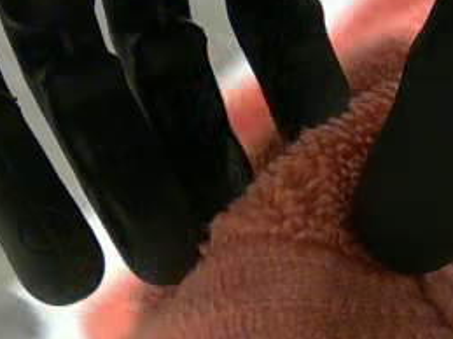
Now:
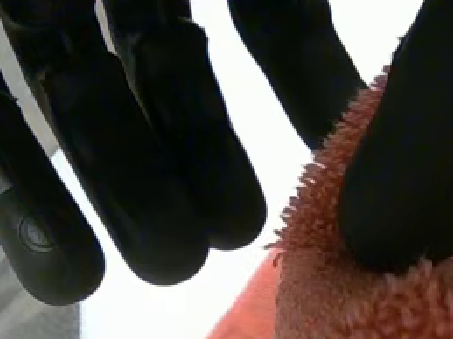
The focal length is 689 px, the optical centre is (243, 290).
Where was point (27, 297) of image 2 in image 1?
out of view
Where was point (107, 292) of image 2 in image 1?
out of view
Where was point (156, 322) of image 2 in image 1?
out of view
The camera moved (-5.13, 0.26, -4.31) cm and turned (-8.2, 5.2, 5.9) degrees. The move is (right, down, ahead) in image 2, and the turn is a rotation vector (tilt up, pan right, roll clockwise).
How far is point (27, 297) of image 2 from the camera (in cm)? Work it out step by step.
Match in image 1: out of view, so can't triangulate
Depth by eye ≈ 45.7 cm
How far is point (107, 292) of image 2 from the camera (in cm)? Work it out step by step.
Match in image 1: out of view, so can't triangulate
Depth by eye ≈ 42.8 cm
